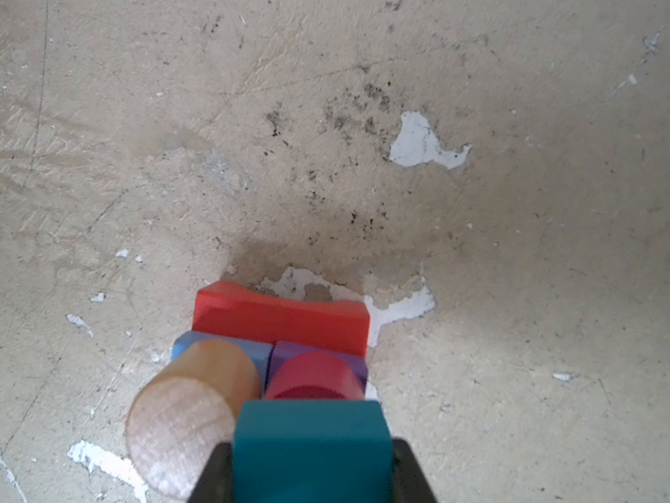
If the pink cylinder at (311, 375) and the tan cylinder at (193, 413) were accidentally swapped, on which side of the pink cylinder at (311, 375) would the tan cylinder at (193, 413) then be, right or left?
Right.

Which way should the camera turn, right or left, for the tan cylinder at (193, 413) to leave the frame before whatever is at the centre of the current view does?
Right.

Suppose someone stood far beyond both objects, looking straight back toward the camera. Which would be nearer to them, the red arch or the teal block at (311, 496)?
The red arch.

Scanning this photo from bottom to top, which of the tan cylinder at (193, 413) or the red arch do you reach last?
The red arch.

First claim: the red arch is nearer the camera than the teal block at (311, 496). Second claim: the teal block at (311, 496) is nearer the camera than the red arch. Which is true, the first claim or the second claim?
The second claim.

